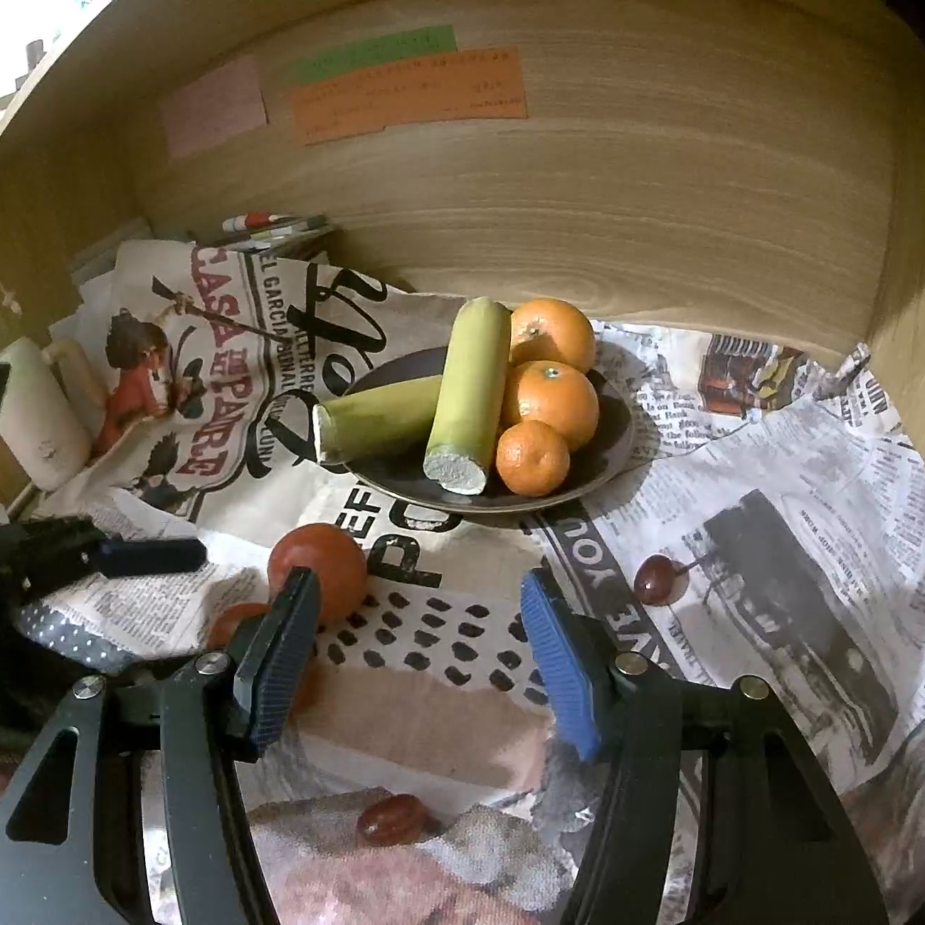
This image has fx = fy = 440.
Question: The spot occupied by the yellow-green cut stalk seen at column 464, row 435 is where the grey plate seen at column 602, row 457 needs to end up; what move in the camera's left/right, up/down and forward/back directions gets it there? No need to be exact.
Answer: left: 82 millimeters, then up: 10 millimeters, then back: 23 millimeters

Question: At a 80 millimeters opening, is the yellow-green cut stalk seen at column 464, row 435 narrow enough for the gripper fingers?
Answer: yes

